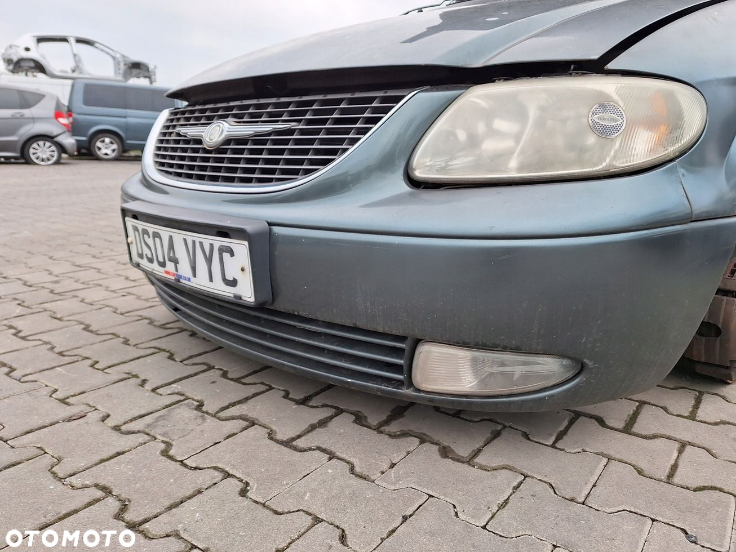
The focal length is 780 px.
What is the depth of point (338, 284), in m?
1.231
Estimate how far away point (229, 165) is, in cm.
145.2
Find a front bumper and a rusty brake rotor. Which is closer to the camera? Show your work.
Front bumper: at (468, 273), depth ≈ 113.9 cm
Rusty brake rotor: at (730, 323), depth ≈ 143.8 cm
Comparison: 113.9 < 143.8
Closer to the camera: front bumper
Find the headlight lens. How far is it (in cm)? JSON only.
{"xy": [558, 129], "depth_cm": 116.6}
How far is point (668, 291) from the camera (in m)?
1.157
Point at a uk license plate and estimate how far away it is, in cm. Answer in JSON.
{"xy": [193, 258], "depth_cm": 140.9}
